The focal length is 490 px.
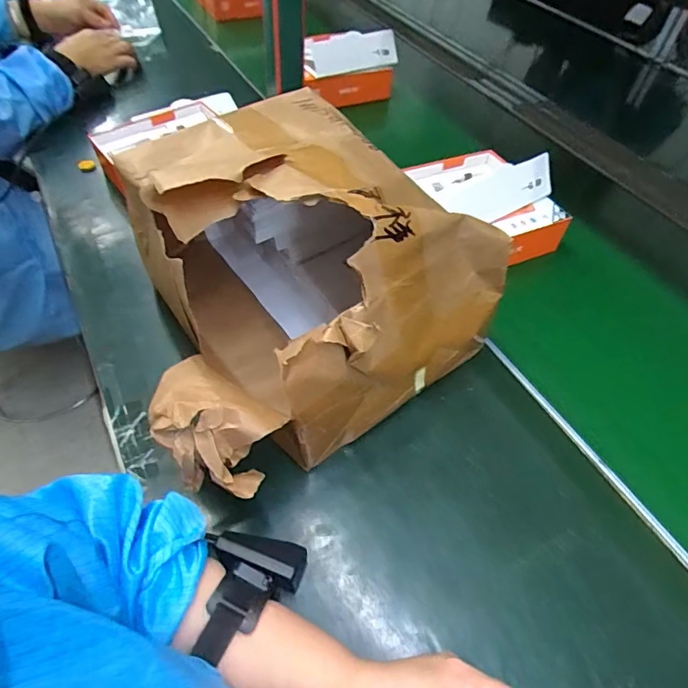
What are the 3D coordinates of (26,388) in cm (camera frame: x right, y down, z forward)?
(-78.8, 11.0, 120.8)

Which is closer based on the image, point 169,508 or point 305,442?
point 169,508

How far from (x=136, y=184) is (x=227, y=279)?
159 mm

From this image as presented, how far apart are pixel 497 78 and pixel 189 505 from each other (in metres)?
1.025

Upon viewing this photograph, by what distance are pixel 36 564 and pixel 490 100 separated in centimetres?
98.7

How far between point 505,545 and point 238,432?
25.4cm

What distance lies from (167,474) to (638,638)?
1.356ft

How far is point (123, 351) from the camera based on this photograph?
1.678 ft

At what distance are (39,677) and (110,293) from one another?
44.2 cm

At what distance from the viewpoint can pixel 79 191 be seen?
686 mm

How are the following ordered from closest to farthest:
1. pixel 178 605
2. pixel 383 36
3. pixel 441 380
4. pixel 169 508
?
pixel 178 605 → pixel 169 508 → pixel 441 380 → pixel 383 36

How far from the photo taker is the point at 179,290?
0.434 meters

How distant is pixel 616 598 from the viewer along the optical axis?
0.393 meters

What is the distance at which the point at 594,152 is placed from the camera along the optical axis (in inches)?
34.72

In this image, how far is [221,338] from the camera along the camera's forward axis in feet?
1.730

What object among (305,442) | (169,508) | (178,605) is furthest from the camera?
(305,442)

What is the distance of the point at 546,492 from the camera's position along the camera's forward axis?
44.8 centimetres

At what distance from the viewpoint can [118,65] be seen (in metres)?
0.836

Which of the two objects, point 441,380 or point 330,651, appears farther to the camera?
point 441,380

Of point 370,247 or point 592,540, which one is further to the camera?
point 592,540

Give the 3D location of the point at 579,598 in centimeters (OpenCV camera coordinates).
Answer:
(19.1, 20.6, 39.4)

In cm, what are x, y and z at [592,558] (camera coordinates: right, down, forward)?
(20.9, 18.0, 40.9)

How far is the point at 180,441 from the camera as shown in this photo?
0.366 meters
